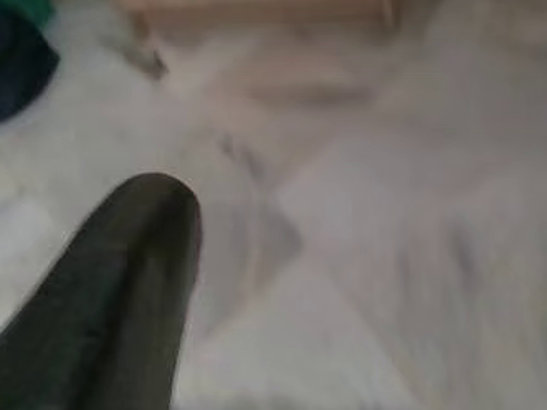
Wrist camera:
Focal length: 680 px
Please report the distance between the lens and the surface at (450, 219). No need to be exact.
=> 39 inches
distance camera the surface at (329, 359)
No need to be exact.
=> 35 inches
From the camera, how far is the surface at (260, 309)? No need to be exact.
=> 38 inches
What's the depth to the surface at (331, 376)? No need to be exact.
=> 34 inches
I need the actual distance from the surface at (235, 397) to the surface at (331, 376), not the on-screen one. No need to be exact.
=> 5 inches
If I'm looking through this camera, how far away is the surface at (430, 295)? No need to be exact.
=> 36 inches
